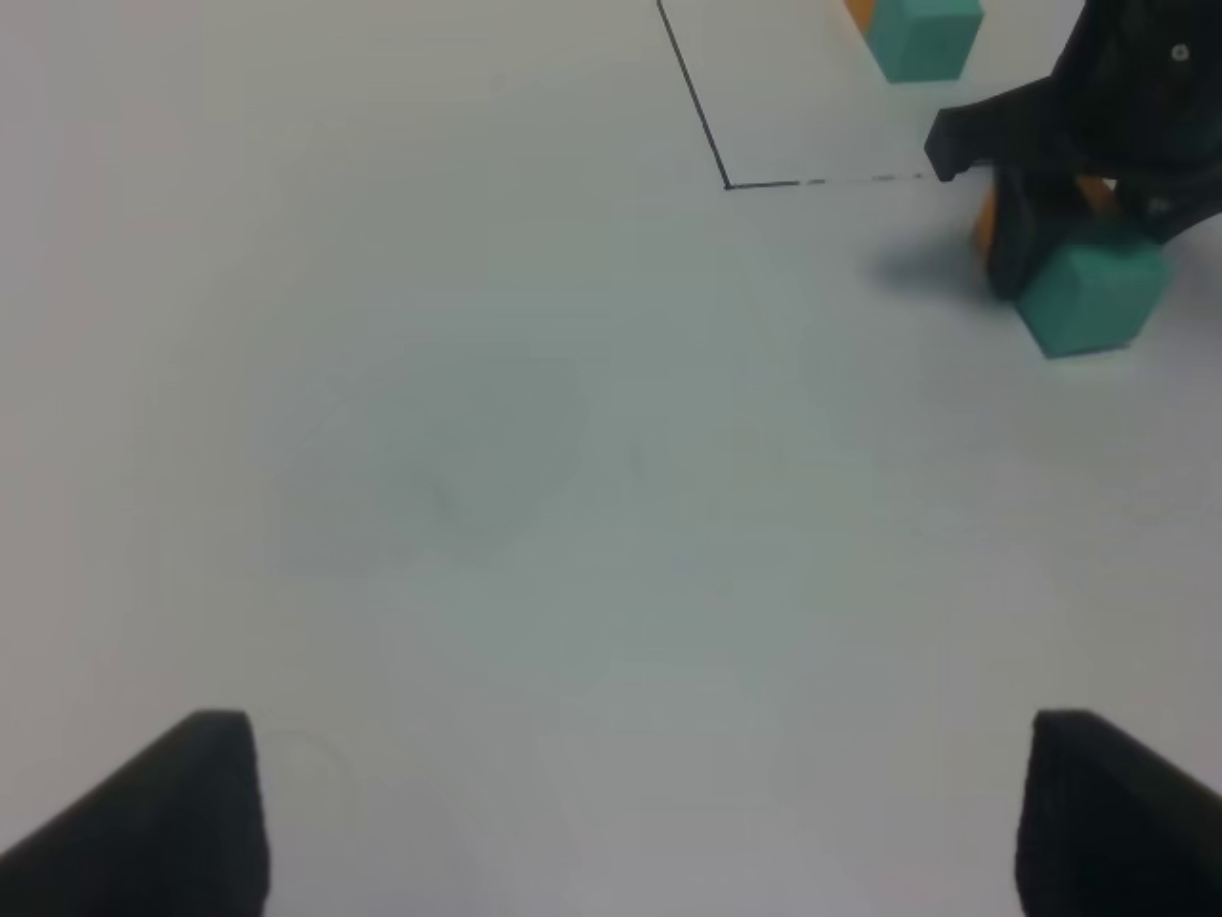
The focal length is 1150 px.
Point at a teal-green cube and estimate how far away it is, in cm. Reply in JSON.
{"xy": [1100, 285], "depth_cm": 45.6}
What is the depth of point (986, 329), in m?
0.494
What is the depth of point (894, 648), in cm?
39.6
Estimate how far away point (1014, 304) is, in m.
0.502
